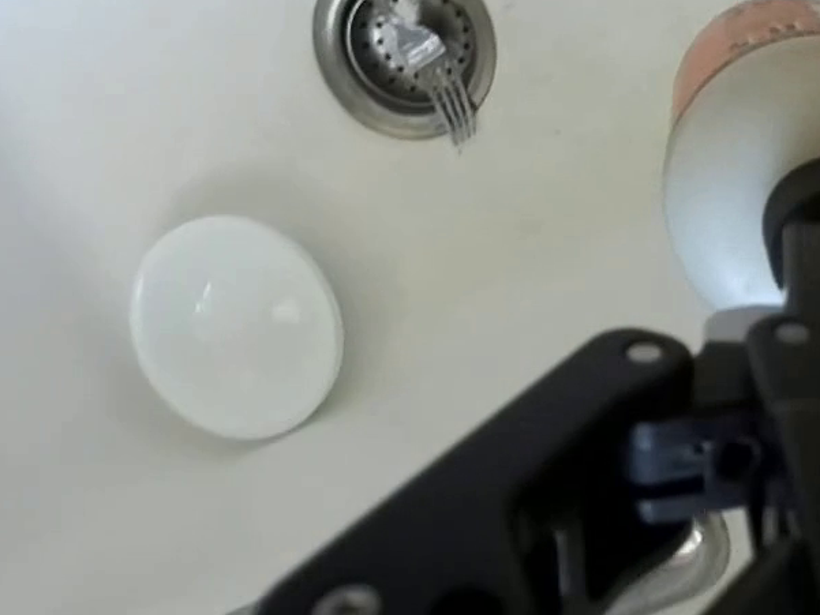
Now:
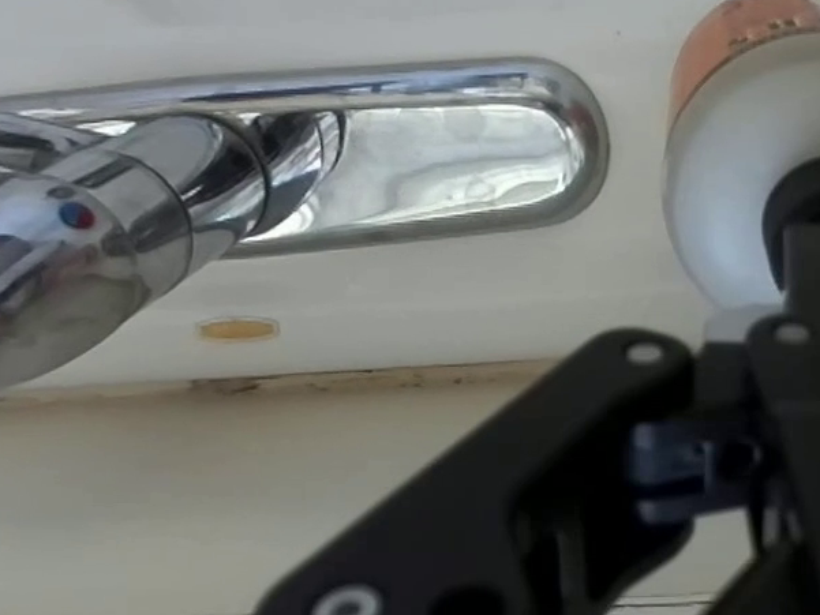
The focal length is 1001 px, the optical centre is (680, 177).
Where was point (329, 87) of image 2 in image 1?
hidden
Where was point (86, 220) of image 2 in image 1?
out of view
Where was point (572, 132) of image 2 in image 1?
hidden
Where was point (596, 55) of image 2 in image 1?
hidden
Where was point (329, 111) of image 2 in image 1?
hidden
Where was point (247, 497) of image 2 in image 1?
out of view
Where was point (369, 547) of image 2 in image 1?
on the gripper
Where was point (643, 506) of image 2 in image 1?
on the gripper
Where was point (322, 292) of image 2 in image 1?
out of view
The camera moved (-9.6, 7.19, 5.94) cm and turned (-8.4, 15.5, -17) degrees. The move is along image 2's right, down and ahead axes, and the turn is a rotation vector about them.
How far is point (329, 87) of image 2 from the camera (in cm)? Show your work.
In image 1: hidden, so can't triangulate
Estimated depth ~ 31.0 cm
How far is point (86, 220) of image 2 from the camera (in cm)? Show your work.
In image 1: out of view, so can't triangulate
Estimated depth ~ 23.4 cm
